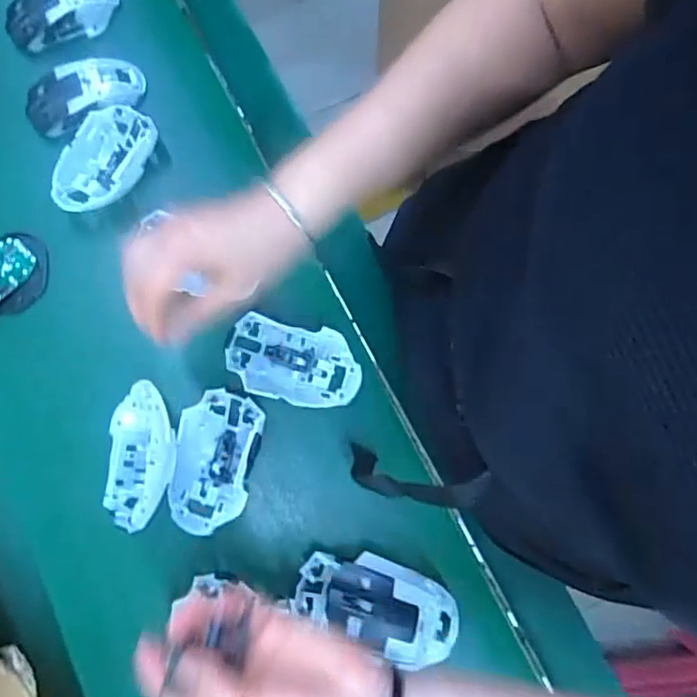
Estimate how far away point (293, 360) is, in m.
0.498
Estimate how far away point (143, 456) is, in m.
0.453
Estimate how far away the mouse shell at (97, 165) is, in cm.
56.7
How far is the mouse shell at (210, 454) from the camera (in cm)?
50.0
